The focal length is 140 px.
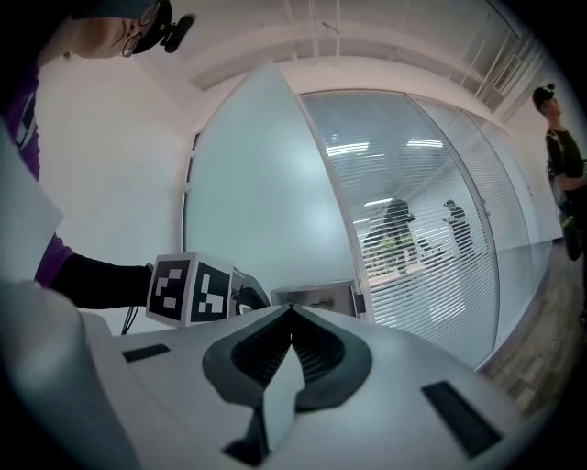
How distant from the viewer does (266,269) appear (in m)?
0.60

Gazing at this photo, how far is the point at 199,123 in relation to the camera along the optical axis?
0.92m

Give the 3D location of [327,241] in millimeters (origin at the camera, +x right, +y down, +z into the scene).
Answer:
(149, 23, 589)

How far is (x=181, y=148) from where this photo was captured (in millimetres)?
807

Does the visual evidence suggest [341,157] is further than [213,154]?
No

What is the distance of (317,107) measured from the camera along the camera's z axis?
2.555 feet

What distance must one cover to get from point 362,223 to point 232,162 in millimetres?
819

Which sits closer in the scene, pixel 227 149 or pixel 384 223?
pixel 384 223

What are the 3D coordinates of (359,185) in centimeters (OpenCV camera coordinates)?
(31.6, -24.4, 61.0)

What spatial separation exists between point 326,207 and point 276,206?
23.7 centimetres

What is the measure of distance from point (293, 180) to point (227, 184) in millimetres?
389

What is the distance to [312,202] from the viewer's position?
0.63 m

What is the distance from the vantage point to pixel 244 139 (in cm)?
79.4

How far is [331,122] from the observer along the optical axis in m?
0.72

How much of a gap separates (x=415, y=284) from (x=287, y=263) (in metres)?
0.59

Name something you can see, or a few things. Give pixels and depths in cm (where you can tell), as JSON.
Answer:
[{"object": "door", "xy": [249, 183], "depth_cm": 70.5}, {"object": "handle plate", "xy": [316, 296]}]

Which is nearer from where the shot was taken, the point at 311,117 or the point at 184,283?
the point at 184,283

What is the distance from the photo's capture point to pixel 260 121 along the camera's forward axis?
2.673 ft
